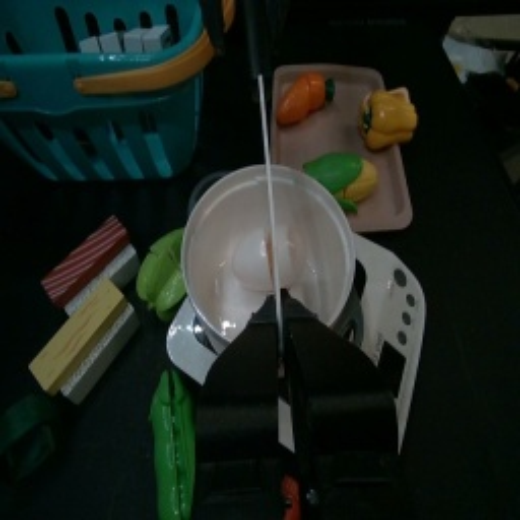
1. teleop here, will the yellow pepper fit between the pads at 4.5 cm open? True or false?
false
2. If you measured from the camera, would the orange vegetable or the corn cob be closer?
the corn cob
